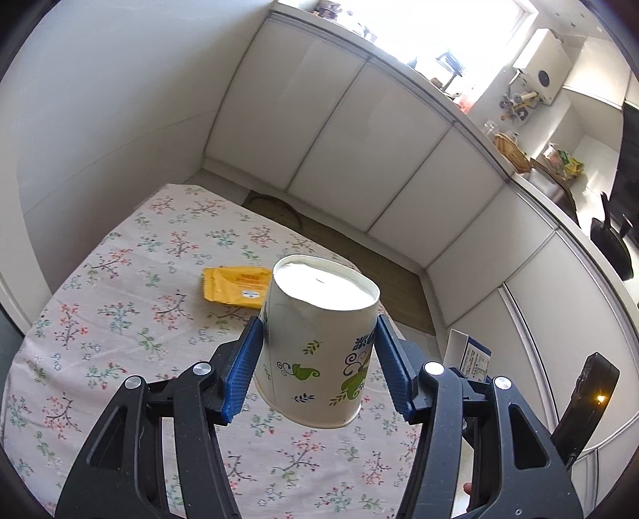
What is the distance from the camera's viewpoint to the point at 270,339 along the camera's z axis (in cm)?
10.7

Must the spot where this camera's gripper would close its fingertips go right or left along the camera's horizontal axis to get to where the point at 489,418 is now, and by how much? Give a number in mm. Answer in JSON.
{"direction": "right", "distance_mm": 52}

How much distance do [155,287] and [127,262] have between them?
6.0 centimetres

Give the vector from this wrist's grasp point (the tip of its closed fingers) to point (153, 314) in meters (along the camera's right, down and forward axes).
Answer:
(-0.208, 0.032, 0.122)

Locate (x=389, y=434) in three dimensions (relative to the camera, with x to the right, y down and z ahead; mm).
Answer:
(107, 265, 297)

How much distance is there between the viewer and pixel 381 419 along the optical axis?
31.3 cm

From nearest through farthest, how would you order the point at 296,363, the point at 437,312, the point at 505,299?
1. the point at 296,363
2. the point at 505,299
3. the point at 437,312

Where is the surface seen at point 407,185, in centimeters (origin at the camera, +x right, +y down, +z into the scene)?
(35.9, -31.1, 92.9)

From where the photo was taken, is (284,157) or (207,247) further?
(284,157)

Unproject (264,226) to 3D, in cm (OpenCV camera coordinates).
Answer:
(-10.4, -6.7, 45.9)

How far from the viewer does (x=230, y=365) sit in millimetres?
75

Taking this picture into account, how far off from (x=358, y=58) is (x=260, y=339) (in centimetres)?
90.3

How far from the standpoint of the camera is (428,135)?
784 millimetres

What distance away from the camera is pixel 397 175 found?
0.91 m

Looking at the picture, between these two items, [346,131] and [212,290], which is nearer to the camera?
[212,290]

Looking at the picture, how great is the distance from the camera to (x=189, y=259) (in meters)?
0.33

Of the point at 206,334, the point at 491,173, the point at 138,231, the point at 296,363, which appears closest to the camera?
the point at 296,363

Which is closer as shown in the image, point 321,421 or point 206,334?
point 321,421

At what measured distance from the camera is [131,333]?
219 millimetres

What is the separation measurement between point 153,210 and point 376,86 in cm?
78.7

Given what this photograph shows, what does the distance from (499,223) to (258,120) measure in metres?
1.06

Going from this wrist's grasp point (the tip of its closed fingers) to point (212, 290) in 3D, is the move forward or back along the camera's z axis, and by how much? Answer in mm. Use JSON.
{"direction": "forward", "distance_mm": 169}

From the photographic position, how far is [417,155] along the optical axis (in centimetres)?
83.9

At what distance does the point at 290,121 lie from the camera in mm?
791

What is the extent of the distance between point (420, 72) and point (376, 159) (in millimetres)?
635

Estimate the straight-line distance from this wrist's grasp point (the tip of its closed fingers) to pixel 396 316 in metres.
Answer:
0.89

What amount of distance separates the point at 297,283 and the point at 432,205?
1037 millimetres
